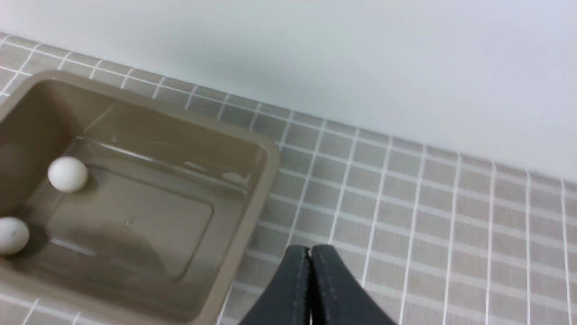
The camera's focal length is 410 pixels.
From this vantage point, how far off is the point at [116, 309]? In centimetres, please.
36.1 centimetres
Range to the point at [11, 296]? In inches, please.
17.7 inches
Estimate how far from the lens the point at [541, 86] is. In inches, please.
17.6 inches
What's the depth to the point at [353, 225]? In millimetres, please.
517 millimetres
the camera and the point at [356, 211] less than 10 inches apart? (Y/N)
N
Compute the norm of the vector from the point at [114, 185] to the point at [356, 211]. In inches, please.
12.2 inches
